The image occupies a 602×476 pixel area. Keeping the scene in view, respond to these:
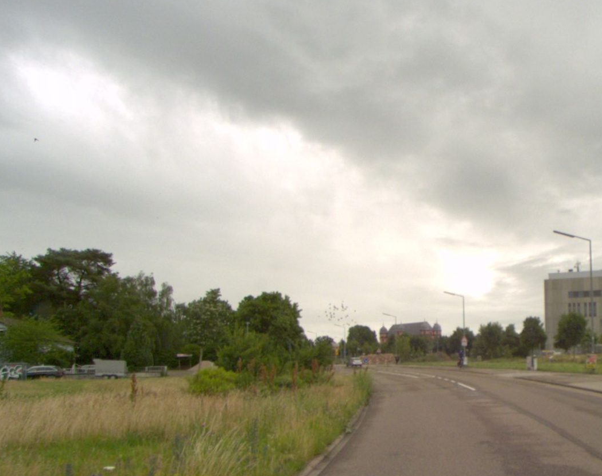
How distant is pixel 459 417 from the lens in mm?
12800

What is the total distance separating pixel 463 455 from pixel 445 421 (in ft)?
15.6

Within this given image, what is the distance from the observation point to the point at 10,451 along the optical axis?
394 inches

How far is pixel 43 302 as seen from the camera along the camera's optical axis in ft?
308

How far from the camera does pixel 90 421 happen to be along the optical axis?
11.8 m

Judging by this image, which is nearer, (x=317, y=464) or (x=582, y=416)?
(x=317, y=464)

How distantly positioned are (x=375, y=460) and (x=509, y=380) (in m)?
22.7

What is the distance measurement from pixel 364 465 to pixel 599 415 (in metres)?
6.94

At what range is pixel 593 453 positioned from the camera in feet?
22.9

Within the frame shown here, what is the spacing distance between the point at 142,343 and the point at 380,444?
191ft

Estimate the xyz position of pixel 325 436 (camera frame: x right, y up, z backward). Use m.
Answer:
(0.41, -3.61, -9.54)

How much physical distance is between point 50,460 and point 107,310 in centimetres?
8673

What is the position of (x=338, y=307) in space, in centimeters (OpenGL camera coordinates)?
(378, -646, -5141)

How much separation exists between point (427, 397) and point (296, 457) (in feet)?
44.6

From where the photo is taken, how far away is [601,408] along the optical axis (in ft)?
40.8

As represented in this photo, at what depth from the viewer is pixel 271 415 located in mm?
11475

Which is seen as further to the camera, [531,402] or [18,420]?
[531,402]

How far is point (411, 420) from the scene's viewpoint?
13.2 meters

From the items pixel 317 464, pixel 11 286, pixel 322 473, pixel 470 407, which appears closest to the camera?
pixel 322 473

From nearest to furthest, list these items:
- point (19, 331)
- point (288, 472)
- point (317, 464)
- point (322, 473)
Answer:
1. point (288, 472)
2. point (322, 473)
3. point (317, 464)
4. point (19, 331)

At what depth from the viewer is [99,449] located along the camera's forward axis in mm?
9573

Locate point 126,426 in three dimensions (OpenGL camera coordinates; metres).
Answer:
(-3.04, -3.45, -10.32)
